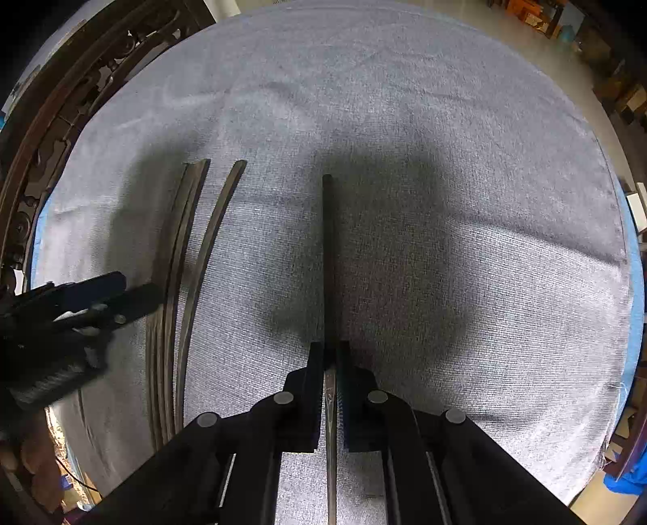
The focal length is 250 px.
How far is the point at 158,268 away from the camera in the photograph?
155 millimetres

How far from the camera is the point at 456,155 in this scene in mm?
146

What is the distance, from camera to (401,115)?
0.154 meters

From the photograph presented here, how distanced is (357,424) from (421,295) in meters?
0.092

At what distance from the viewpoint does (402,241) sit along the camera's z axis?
5.66 inches

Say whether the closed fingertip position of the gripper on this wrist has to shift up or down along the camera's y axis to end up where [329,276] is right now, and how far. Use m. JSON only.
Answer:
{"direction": "up", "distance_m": 0.041}

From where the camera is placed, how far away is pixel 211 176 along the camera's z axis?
0.546ft

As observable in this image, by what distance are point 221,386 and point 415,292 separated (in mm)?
141

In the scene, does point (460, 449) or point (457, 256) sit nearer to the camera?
point (460, 449)

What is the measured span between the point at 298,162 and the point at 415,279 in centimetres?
11.1

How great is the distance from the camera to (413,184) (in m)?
0.147

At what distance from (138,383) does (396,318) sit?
0.715 feet

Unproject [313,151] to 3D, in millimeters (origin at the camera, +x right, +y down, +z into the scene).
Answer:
(-9, -94, 158)

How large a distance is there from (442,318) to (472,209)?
7.6 cm

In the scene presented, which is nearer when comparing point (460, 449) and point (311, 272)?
point (460, 449)

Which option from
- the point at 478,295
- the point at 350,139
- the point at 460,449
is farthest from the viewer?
the point at 350,139

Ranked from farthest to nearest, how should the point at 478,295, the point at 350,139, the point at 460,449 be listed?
the point at 350,139, the point at 478,295, the point at 460,449

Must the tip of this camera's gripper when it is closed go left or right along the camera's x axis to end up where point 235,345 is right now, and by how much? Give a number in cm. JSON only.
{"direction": "left", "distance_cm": 6.0}

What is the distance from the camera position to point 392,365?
0.451 ft

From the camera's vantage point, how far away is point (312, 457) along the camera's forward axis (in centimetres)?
13.6

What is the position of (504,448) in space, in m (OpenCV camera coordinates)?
(0.133, 0.122, 0.119)

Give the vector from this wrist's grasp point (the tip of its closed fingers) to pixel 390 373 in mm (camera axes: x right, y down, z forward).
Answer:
(36, 16, 8)

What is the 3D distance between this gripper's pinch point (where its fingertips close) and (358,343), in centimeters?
2.1

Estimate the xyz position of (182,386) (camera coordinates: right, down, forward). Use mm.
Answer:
(-104, 73, 146)

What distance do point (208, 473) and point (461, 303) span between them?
14.9 centimetres

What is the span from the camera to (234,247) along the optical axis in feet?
0.516

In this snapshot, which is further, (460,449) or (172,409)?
(172,409)
